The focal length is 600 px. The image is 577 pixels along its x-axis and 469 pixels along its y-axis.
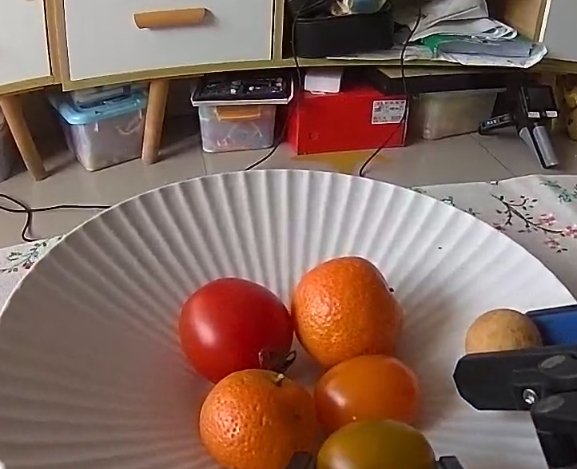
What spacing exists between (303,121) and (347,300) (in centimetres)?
94.8

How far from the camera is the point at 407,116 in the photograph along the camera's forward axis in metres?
1.19

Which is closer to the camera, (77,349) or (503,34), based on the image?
(77,349)

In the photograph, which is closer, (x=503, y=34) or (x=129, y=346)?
(x=129, y=346)

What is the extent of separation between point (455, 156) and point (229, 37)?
1.659ft

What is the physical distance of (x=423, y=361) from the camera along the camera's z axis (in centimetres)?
21.7

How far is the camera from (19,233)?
93.7 cm

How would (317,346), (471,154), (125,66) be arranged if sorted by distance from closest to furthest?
(317,346) < (125,66) < (471,154)

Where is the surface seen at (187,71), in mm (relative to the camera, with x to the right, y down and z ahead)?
(-183, -291, 1022)

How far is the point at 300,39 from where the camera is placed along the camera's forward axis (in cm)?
102.2

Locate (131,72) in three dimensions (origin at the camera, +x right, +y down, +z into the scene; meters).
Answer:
(-0.278, -0.289, 0.998)

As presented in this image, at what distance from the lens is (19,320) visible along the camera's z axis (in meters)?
0.19

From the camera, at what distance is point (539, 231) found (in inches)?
12.29

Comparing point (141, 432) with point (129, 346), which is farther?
point (129, 346)

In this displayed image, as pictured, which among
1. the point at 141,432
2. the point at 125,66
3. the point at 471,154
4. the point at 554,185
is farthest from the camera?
the point at 471,154

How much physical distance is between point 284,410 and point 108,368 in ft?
0.22

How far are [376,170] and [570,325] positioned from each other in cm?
94.3

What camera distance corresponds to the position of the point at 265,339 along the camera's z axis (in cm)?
20.0

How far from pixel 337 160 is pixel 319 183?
86.5 centimetres

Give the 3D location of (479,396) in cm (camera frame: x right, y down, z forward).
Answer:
(5.7, 4.8, 16.7)

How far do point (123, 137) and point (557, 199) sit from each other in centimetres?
92.3

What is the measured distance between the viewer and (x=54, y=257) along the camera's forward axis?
21.8cm

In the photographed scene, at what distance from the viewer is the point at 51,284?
0.21 meters
